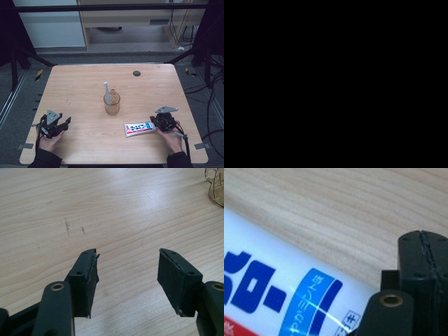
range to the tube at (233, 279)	13cm
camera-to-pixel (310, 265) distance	13cm
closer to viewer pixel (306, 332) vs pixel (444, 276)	pixel (444, 276)
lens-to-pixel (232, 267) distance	13cm
